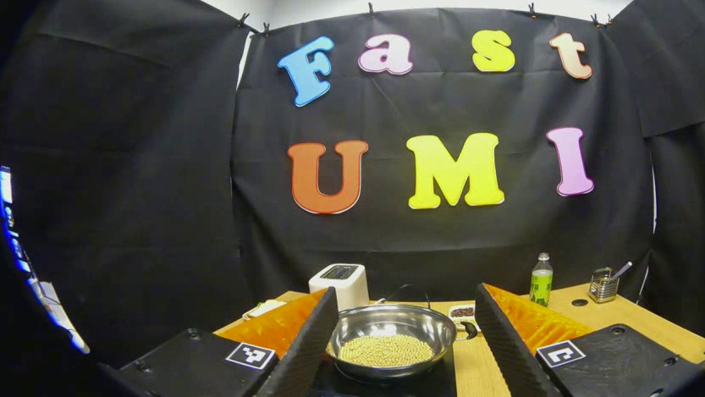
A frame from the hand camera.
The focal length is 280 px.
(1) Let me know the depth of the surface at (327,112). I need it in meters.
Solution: 1.029
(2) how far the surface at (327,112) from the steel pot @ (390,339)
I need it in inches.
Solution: 36.0
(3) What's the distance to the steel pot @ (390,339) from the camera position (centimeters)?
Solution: 50.0
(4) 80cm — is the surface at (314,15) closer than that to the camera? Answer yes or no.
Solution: No.
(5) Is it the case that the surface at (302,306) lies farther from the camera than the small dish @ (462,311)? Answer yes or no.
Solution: No.
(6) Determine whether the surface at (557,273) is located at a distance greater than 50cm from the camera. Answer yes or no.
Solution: Yes.
